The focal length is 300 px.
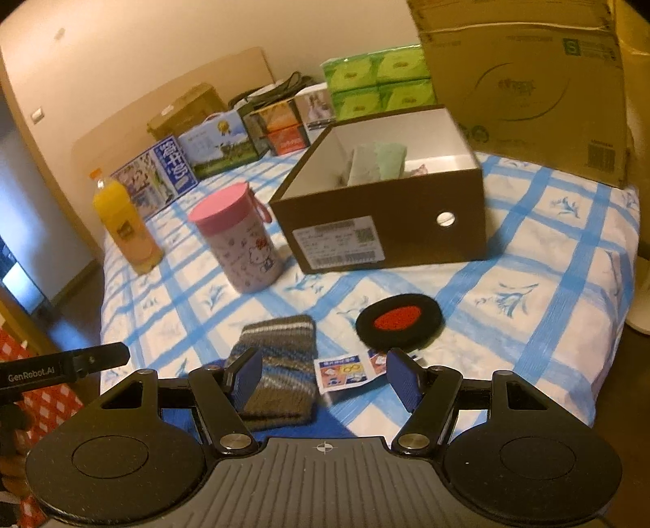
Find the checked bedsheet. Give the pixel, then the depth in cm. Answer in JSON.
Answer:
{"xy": [528, 293], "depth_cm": 27.2}

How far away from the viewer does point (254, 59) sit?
5.234ft

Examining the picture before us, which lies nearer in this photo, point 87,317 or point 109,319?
point 109,319

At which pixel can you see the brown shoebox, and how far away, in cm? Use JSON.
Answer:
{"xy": [386, 231], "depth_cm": 34.0}

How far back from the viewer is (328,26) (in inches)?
44.23

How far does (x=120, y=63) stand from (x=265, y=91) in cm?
96.0

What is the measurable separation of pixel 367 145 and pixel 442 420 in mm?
525

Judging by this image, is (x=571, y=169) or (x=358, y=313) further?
(x=571, y=169)

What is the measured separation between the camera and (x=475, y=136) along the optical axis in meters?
0.52

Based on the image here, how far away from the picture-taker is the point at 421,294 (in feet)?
1.04

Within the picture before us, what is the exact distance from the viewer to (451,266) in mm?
342

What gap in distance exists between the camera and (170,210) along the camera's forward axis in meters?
0.92

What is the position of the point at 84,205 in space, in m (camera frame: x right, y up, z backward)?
(-1.444, 0.452, -1.364)

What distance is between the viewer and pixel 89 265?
2.29 meters

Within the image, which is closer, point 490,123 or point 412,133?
point 490,123

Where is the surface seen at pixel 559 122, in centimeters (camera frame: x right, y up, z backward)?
(39.8, 27.0, -34.6)

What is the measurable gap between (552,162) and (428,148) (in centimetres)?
25.9

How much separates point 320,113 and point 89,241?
1.63 meters

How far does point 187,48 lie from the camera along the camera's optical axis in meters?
1.35
